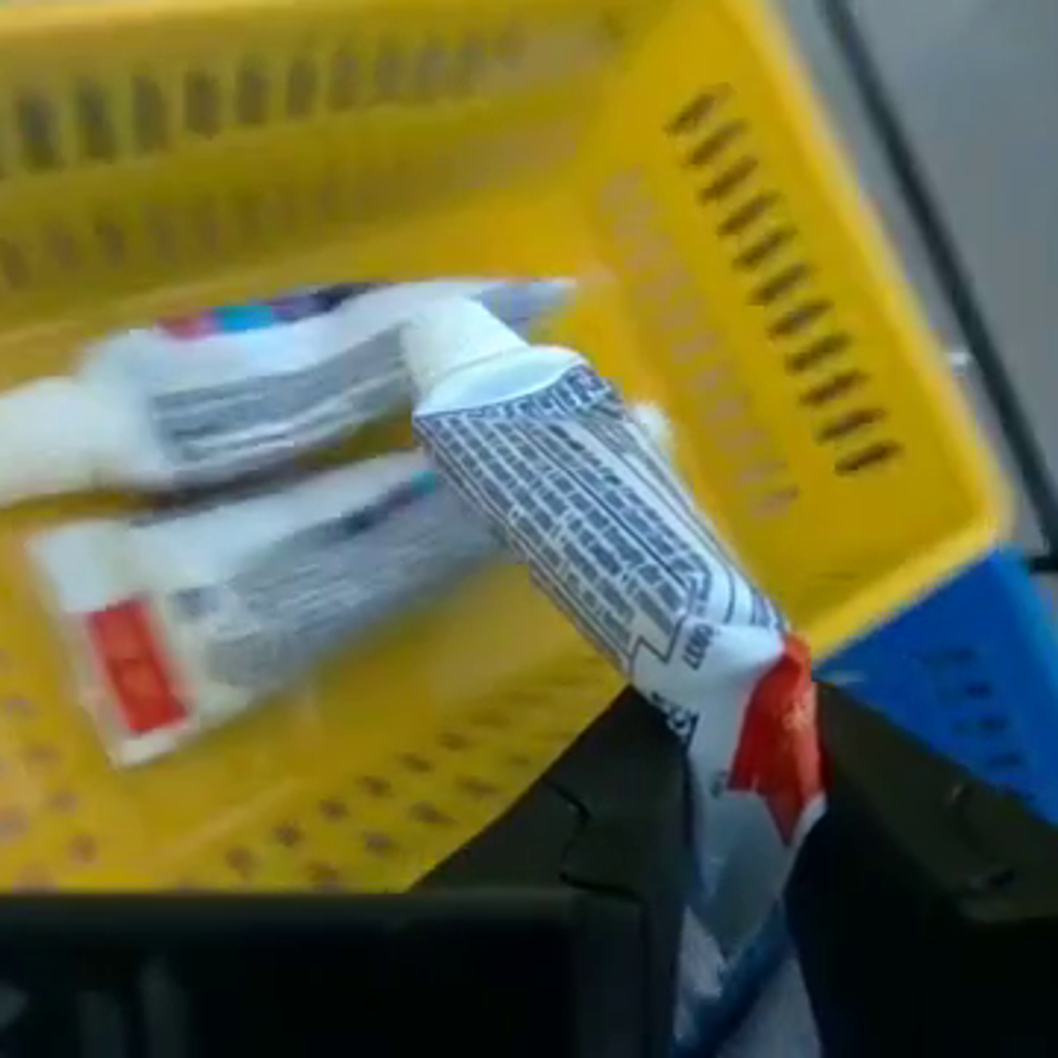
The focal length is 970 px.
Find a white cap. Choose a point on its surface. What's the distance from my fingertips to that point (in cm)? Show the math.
Where the fingertips would meet: at (725, 702), depth ≈ 10.9 cm
White cap: at (24, 439), depth ≈ 13.9 cm
Forward = object depth - fingertip depth = 13.9 - 10.9 = 3.0 cm
Right of the fingertips ≈ -9.8 cm
Down from the fingertips ≈ -3.3 cm
Distance = sqrt(forward^2 + right^2 + down^2) = sqrt(3.0^2 + (-9.8)^2 + (-3.3)^2) = 10.8 cm
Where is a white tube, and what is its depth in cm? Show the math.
Pixel: (183, 412)
Opposite edges: (247, 334), (270, 464)
Size in pixels = sqrt((270 - 247)^2 + (464 - 334)^2) = 132 px
Physical size ≈ 2.0 cm
Distance = focal length * physical size / size in pixels = 970 * 2.0 / 132 = 14.7 cm
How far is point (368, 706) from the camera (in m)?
0.160
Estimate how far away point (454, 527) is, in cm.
16.1
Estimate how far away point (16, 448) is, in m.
0.139
